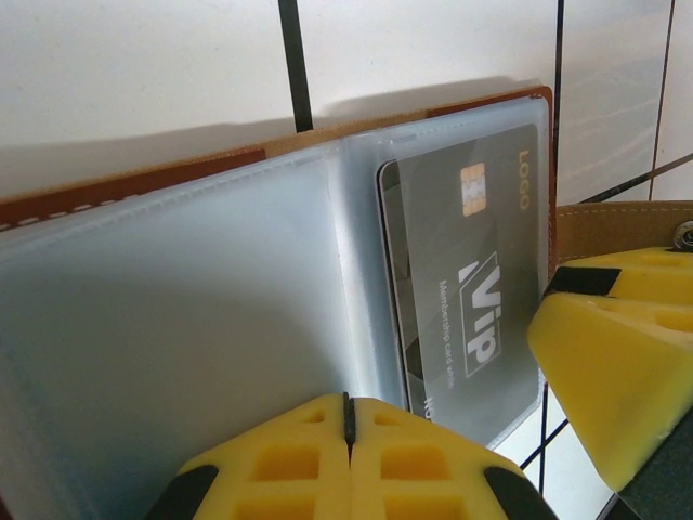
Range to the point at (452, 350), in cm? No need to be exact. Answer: Roughly 10 cm.
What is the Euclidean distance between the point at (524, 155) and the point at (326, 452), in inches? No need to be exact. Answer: Roughly 3 in.
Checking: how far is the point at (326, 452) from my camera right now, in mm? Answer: Roughly 68 mm.
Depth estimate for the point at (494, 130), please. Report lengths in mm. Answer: Roughly 98 mm.
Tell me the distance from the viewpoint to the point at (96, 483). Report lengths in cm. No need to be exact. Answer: Roughly 7 cm.
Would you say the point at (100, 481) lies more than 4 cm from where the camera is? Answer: Yes.
